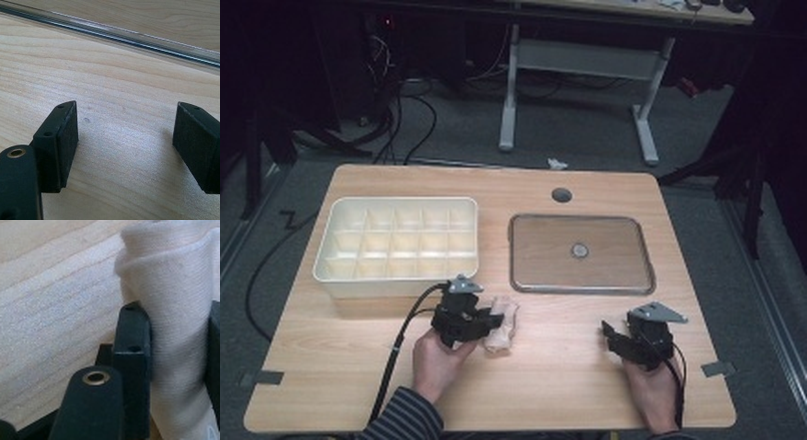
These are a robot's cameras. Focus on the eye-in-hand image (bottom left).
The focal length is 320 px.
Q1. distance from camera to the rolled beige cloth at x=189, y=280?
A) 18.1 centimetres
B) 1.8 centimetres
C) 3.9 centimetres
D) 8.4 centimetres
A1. D

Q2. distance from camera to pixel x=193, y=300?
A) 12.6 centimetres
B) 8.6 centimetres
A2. B

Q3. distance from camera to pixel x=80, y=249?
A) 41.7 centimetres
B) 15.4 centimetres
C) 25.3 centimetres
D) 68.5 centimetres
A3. B

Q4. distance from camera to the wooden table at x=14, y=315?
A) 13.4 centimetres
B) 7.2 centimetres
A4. A

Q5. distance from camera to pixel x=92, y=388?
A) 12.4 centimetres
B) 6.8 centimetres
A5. B

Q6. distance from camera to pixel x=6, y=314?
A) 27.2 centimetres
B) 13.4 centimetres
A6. B

